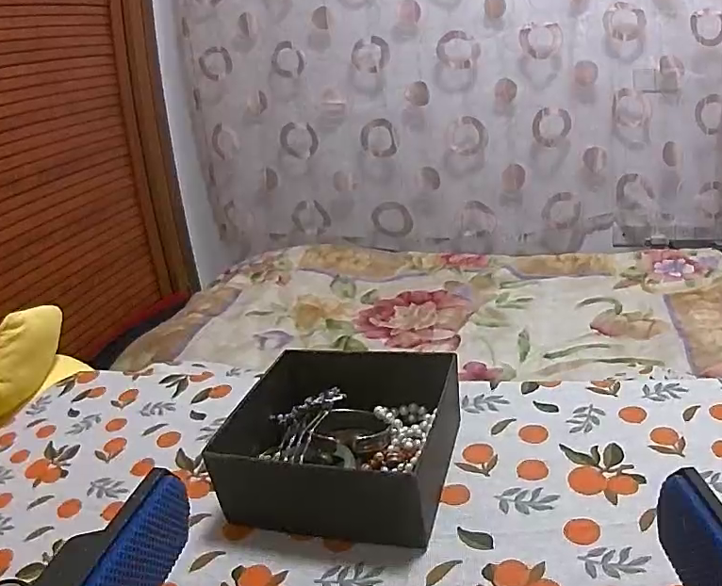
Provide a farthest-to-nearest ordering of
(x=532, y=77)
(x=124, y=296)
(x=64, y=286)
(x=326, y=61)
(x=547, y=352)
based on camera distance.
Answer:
1. (x=326, y=61)
2. (x=532, y=77)
3. (x=124, y=296)
4. (x=64, y=286)
5. (x=547, y=352)

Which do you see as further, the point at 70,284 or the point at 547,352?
the point at 70,284

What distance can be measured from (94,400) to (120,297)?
33.65 inches

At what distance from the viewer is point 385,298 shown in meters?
1.38

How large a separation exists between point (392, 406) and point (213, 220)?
221.9 centimetres

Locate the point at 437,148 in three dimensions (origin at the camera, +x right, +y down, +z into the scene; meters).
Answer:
(0.281, -0.544, 2.123)

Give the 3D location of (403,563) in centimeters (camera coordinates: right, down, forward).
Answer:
(2.1, 14.7, 29.0)

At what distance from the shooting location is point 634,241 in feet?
6.69

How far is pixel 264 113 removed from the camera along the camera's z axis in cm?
223.5

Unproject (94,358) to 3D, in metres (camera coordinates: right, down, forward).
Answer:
(-0.575, 0.134, 1.150)

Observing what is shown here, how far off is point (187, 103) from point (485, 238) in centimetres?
136.5

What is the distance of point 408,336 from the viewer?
3.865 feet

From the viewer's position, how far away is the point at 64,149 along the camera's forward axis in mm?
1108

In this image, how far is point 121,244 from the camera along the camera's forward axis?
131.1 cm

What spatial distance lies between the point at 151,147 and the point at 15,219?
51.3 centimetres

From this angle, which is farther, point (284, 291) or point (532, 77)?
point (532, 77)

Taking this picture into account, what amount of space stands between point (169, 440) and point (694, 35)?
6.874ft

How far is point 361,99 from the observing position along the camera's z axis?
2.13m

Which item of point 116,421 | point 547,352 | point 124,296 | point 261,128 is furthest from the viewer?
point 261,128

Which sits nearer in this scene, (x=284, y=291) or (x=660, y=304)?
(x=660, y=304)

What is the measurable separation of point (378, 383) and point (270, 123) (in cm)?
201.6

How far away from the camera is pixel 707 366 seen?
851 mm

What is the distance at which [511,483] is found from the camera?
33.7 cm
